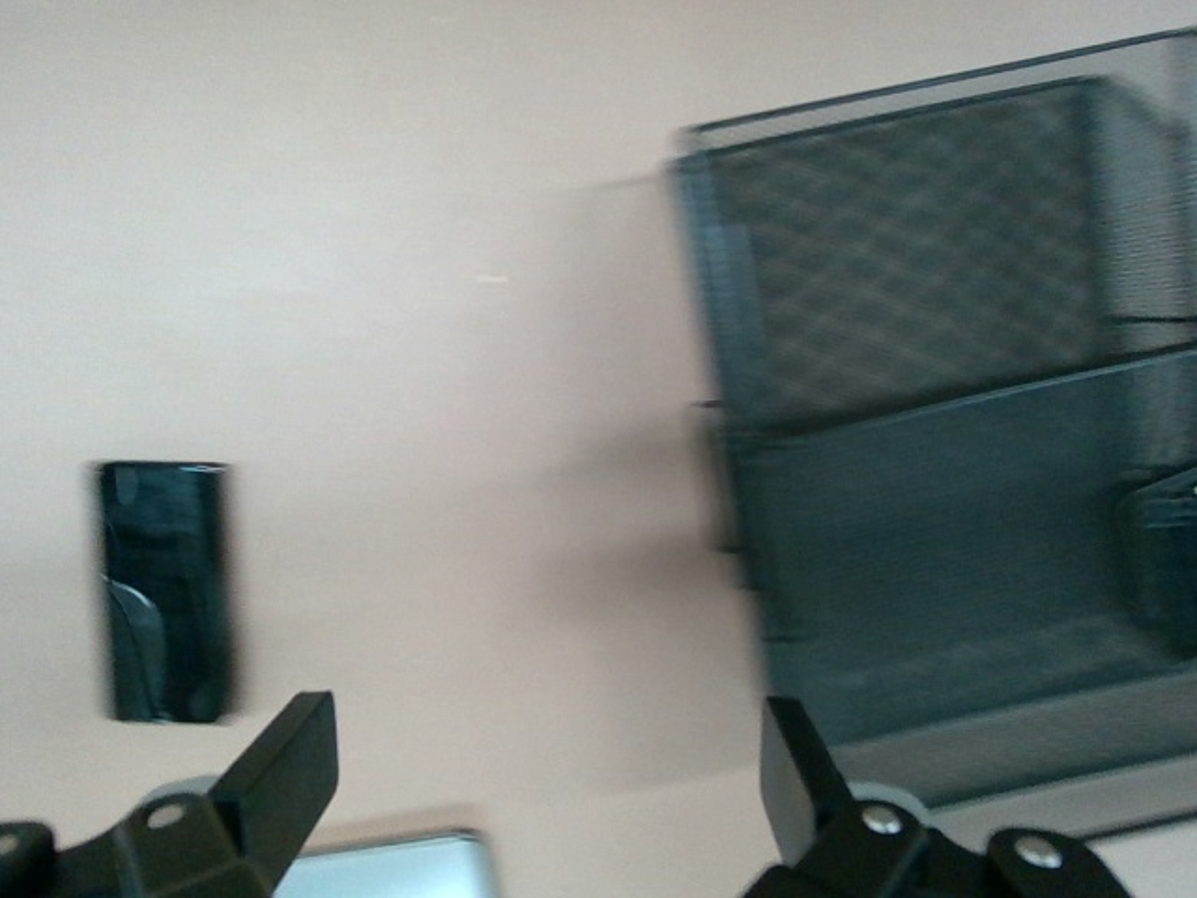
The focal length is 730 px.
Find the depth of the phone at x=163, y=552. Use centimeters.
41.6 cm

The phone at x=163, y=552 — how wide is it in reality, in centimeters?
7.4 cm

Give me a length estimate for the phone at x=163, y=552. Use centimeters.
15.6 cm

